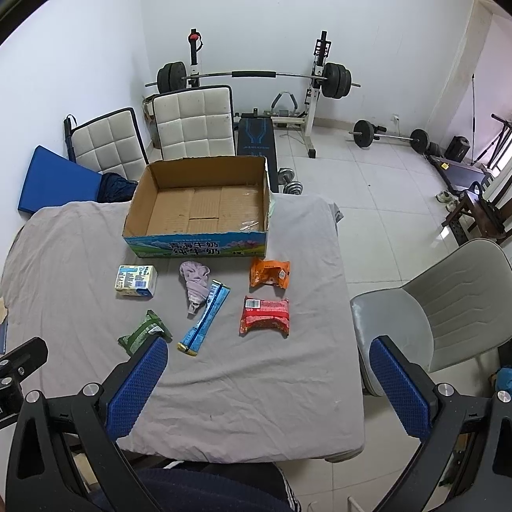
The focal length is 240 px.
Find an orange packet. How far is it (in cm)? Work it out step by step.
Position in the image: (264, 272)
Edges: (250, 272), (289, 274)
Apparent size = sqrt((289 - 250)**2 + (274 - 272)**2) = 39 px
Actual size ~ 8.7 cm
Distance from the camera = focal length * actual size / apparent size = 240 * 8.7 / 39 = 53.5 cm
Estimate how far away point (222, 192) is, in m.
0.667
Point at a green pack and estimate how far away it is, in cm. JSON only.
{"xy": [153, 324], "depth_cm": 44.6}
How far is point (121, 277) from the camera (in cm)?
50.1
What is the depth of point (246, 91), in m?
1.725
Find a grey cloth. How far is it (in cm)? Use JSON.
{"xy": [262, 395], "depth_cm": 43.4}
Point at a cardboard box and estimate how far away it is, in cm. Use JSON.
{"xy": [210, 205], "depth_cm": 64.3}
